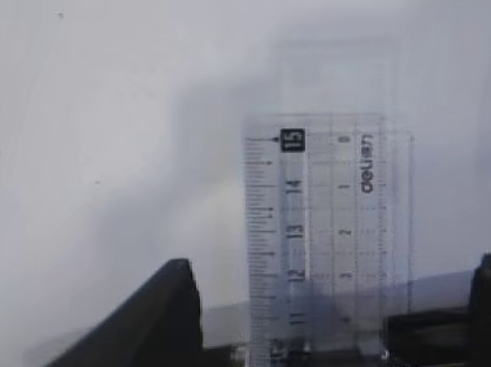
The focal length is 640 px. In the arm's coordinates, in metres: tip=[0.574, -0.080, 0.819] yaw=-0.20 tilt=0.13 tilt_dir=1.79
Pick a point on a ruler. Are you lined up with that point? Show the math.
Ruler: pixel (324, 175)
Spot straight below the gripper: (333, 219)
Offset right in the picture: about -0.002 m
Offset up in the picture: about 0.010 m
Picture right, in the arm's axes = (cos(yaw), sin(yaw)) = (cos(-0.20), sin(-0.20)) = (0.980, -0.199)
Picture up, in the arm's axes = (-sin(yaw), cos(yaw)) = (0.199, 0.980)
Move = offset right * picture right + offset up * picture up = -0.002 * (0.980, -0.199) + 0.010 * (0.199, 0.980) = (0.000, 0.010) m
New position = tip + move = (0.574, -0.080) + (0.000, 0.010) = (0.574, -0.070) m
Length of the move = sqrt(0.000^2 + 0.010^2) = 0.010 m
Lined up (within 0.02 m)? 0.010 < 0.02, so yes
